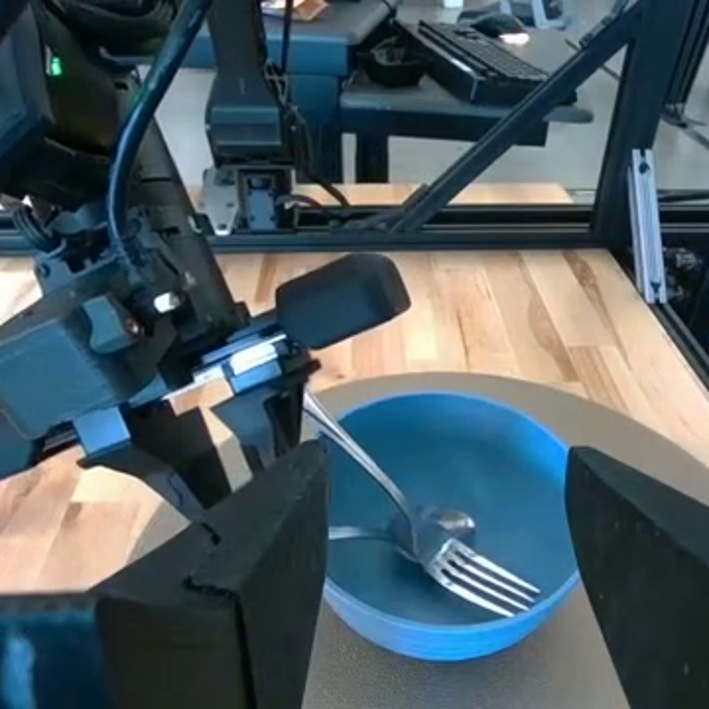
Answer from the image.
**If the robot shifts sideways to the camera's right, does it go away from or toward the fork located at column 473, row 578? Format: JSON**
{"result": "toward"}

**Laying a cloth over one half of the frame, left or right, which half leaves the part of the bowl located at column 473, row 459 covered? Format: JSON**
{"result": "right"}

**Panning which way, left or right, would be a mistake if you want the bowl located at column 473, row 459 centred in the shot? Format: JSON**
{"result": "left"}

